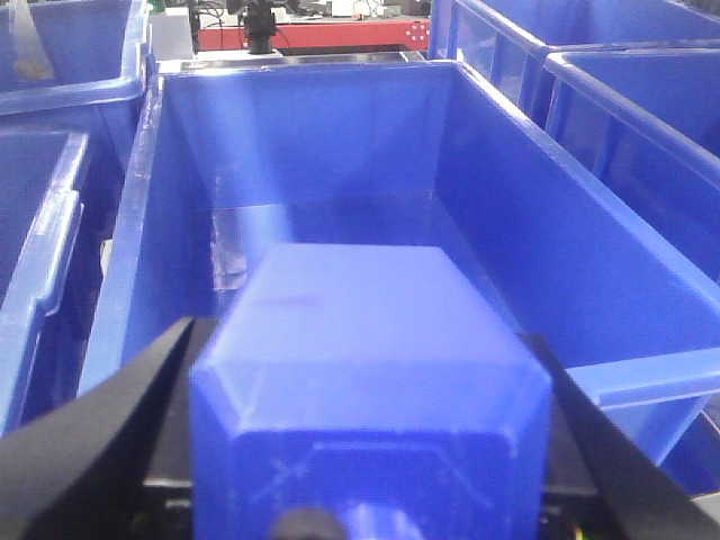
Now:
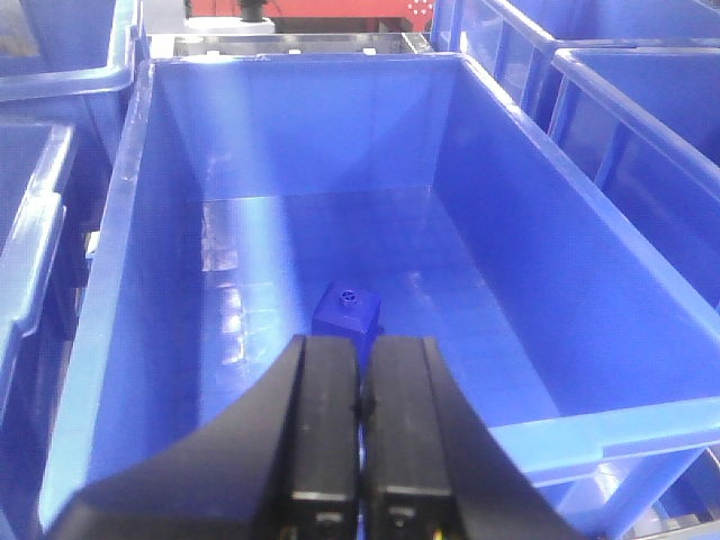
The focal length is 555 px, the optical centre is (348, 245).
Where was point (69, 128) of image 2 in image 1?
[85, 135]
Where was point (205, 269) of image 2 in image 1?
[214, 272]
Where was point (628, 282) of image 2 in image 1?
[624, 257]
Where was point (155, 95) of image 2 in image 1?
[165, 105]
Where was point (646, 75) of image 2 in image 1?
[637, 76]
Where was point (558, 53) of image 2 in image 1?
[550, 57]
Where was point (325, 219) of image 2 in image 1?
[331, 224]
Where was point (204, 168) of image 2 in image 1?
[212, 177]
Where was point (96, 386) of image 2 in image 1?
[116, 353]
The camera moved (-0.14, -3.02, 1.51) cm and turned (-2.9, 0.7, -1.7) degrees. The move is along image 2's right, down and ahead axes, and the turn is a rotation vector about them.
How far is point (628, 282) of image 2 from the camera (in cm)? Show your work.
In image 1: (624, 257)
Lens distortion: small
With the camera's turn undone = (624, 257) rotated by (2.9, -0.7, 1.7) degrees = (615, 237)
Parallax in y = 237 − 282 = -45 px
Pixels from centre = 237 − 245 = -8 px
Depth = (focal length × move down − pixels from centre × move ahead) ÷ parallax = (555 × (-3.02) − (-8) × 1.51) ÷ (-45) = (-1676.1 − (-12.08)) ÷ (-45) = -1664.02 ÷ (-45) = 37.0 cm
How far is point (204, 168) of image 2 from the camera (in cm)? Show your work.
In image 1: (212, 177)
Lens distortion: small
With the camera's turn undone = (212, 177) rotated by (2.9, -0.7, 1.7) degrees = (206, 144)
Parallax in y = 144 − 168 = -24 px
Pixels from centre = 144 − 245 = -101 px
Depth = (focal length × move down − pixels from centre × move ahead) ÷ parallax = (555 × (-3.02) − (-101) × 1.51) ÷ (-24) = (-1676.1 − (-152.51)) ÷ (-24) = -1523.59 ÷ (-24) = 63.5 cm
